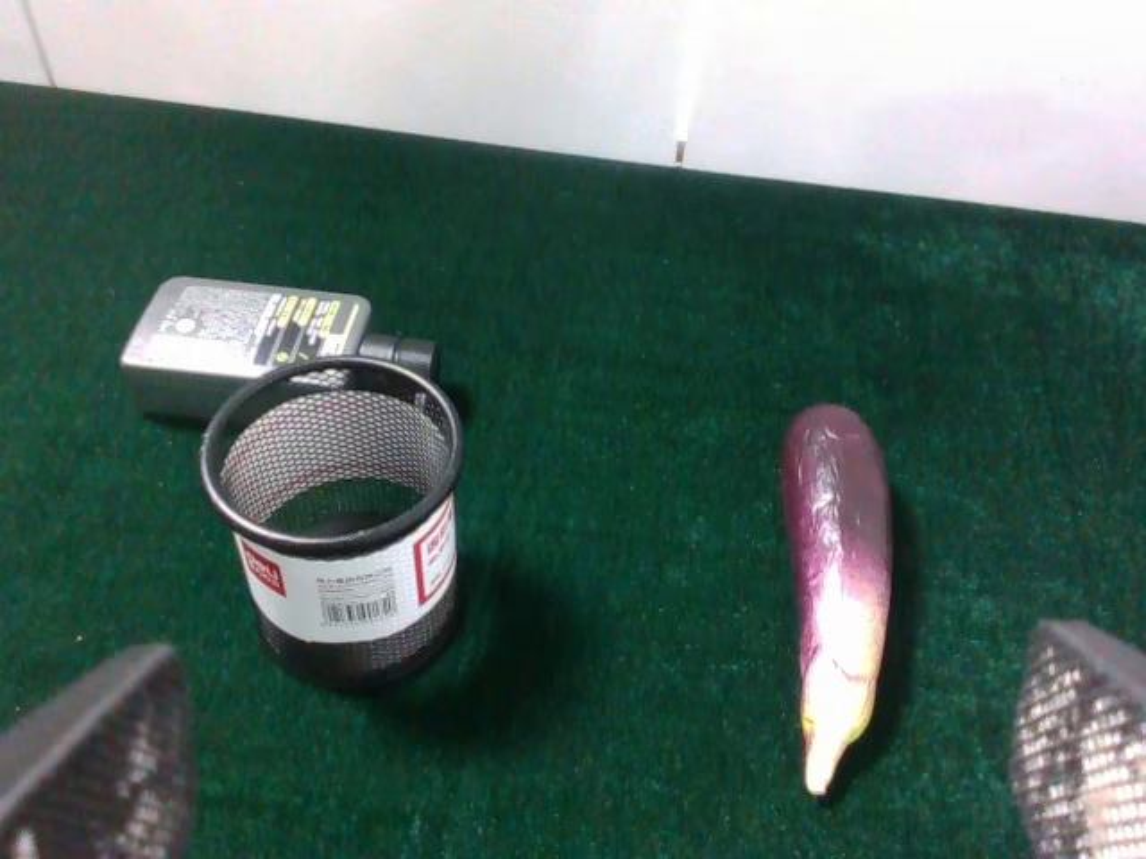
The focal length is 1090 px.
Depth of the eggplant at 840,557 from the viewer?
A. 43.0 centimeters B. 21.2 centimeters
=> A
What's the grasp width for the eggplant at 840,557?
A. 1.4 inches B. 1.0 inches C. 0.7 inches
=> A
